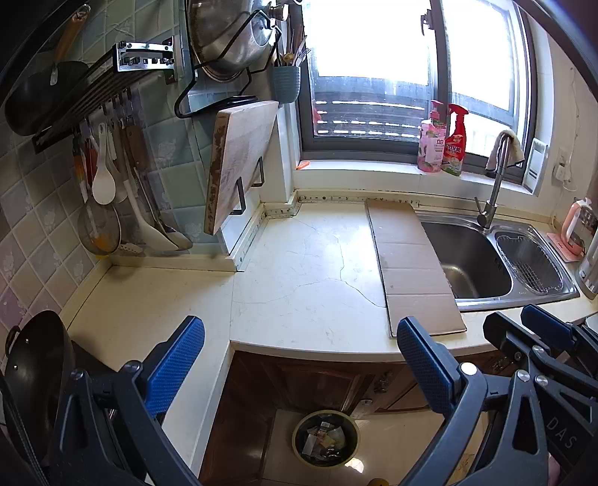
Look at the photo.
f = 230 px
From this vantage point, how far off is the spot at (166, 353)?
3.0 inches
Find the distance between the spot at (466, 106) and the camera.
23.3 inches
Tell me how far into the scene the flat cardboard sheet @ (411, 262) sits, measured from the camera.
20.1 inches
